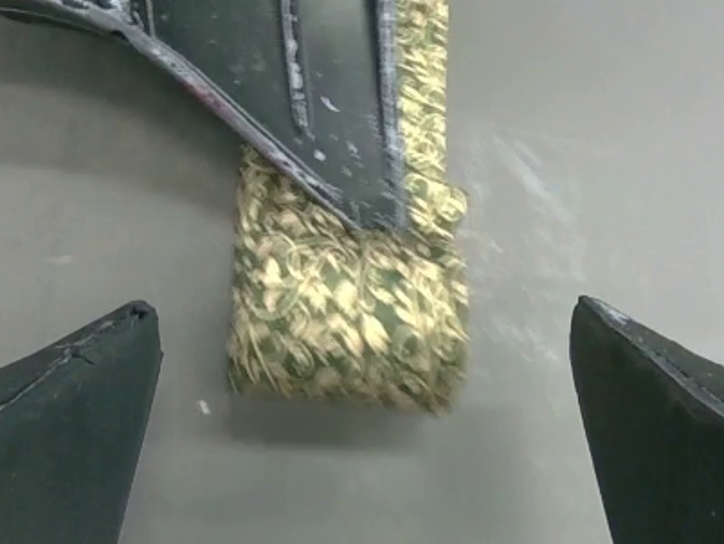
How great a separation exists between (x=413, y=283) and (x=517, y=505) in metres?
0.065

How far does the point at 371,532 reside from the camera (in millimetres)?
177

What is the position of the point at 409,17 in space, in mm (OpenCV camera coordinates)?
(14, -74, 200)

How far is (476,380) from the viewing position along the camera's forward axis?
0.190 m

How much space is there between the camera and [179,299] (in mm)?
187

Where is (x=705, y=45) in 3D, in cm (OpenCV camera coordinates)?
(11.4, -7.5, 22.9)

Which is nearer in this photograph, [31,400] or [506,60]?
[31,400]

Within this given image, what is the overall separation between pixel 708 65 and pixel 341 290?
0.505 ft

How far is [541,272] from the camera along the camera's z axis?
0.658ft

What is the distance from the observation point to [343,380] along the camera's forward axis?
0.162m

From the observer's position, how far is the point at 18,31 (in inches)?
8.00

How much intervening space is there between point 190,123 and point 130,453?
103mm

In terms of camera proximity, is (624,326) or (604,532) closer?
(624,326)

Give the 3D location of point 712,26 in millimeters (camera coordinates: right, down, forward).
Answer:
(118, -83, 232)

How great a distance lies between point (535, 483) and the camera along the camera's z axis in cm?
18.4

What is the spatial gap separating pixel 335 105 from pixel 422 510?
10.2 centimetres

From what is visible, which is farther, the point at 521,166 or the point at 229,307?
the point at 521,166

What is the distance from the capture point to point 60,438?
104mm

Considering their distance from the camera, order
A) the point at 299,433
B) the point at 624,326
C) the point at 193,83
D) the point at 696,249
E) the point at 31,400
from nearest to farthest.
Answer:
the point at 31,400
the point at 624,326
the point at 193,83
the point at 299,433
the point at 696,249

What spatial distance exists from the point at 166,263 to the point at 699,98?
0.174 meters

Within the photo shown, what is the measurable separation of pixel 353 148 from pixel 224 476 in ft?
0.284

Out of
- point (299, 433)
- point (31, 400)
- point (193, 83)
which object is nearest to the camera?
point (31, 400)

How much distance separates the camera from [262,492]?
0.176m
